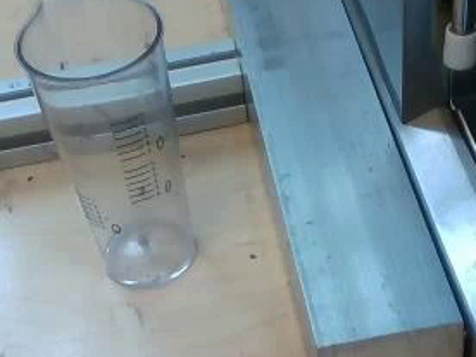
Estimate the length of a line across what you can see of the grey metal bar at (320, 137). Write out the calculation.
Real span ≈ 5.2 cm
Opposite edges: (263, 151), (387, 122)
Apparent span = √((387 − 263)² + (151 − 122)²) = 127 px
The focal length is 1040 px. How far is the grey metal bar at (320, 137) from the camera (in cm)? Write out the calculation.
Distance from the camera = focal length × real span / apparent span = 1040 × 5.2 / 127 = 42.6 cm
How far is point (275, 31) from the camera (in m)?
0.470
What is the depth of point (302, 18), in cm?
47.4
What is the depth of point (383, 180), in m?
0.400
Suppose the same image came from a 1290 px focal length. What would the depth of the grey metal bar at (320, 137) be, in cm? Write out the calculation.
Distance from the camera = focal length × real span / apparent span = 1290 × 5.2 / 127 = 52.8 cm
